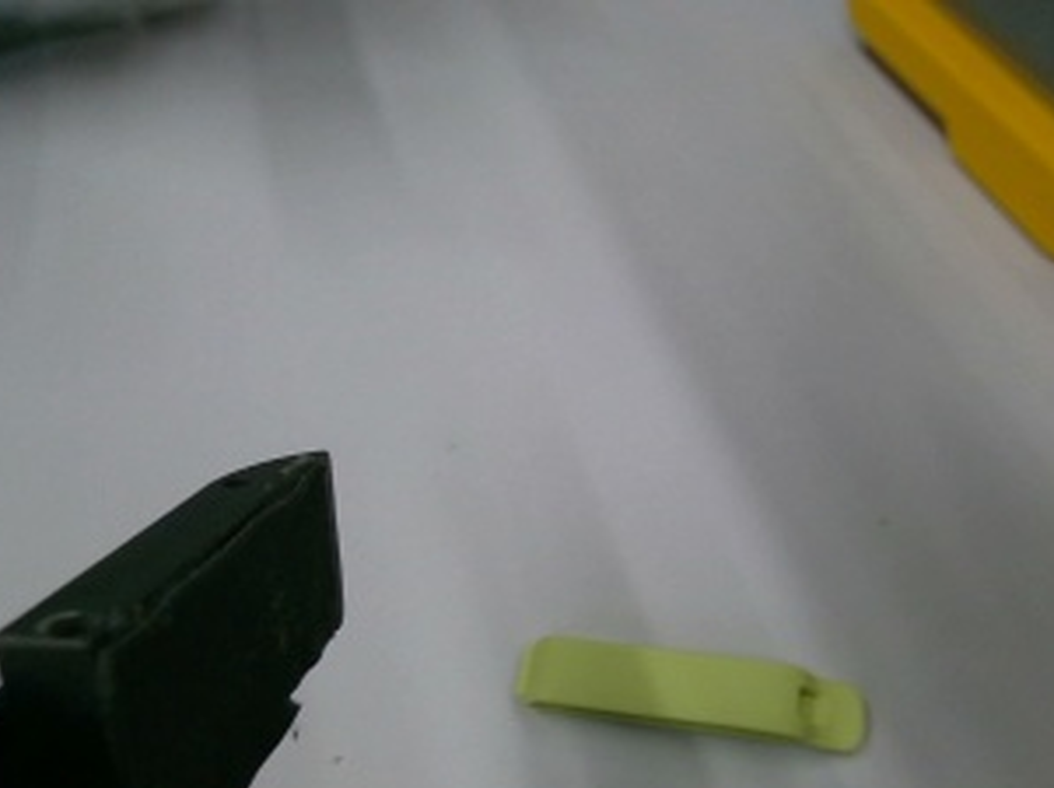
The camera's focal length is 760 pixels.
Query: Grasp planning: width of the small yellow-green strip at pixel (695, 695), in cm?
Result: 1.4
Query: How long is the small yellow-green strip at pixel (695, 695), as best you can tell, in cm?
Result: 6.8
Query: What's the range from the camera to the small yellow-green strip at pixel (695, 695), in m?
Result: 0.146
